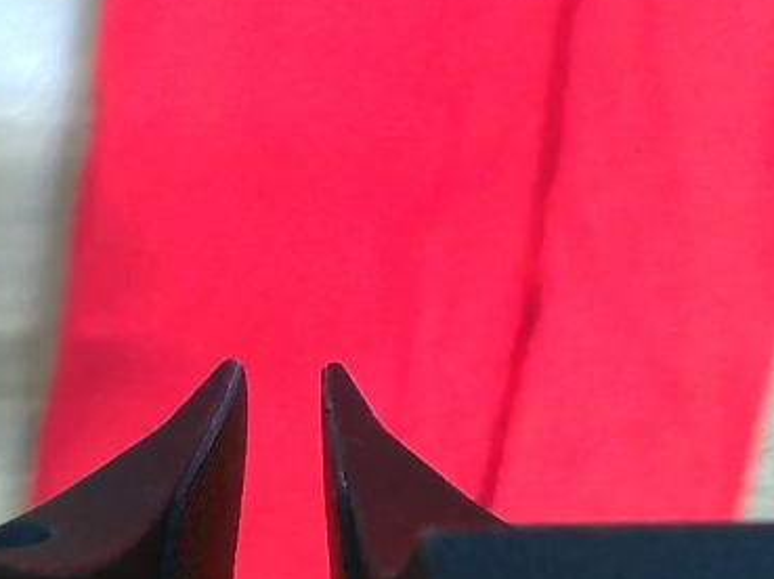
<question>Which way, and how far, should the hand shift sideways to be centered on the red cloth located at (464, 40)?</question>
<answer>47 mm right, more or less.</answer>
<question>i need the depth for the red cloth located at (464, 40)</question>
<answer>Depth: 222 mm.</answer>
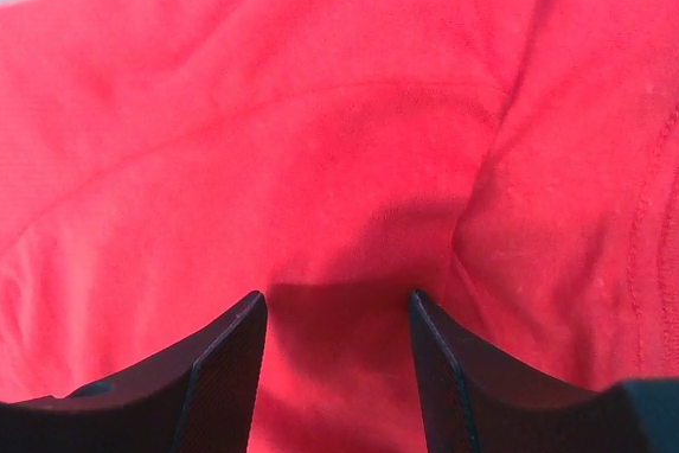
<question>Which way, and how far, should the hand shift sideways to be centered on the red cloth located at (339, 132)?</question>
<answer>2 mm right, more or less.</answer>
<question>i need the depth for the red cloth located at (339, 132)</question>
<answer>Depth: 143 mm.</answer>
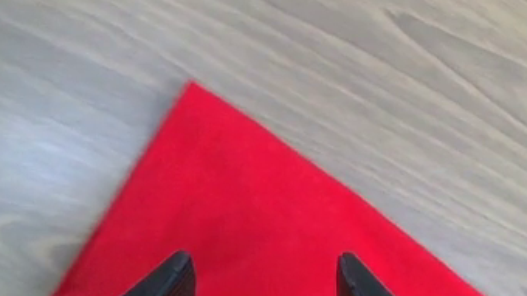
<question>Which way, and how far, should the hand shift sideways to be centered on the cloth located at (219, 191)?</question>
<answer>24 mm left, more or less.</answer>
<question>i need the depth for the cloth located at (219, 191)</question>
<answer>Depth: 267 mm.</answer>
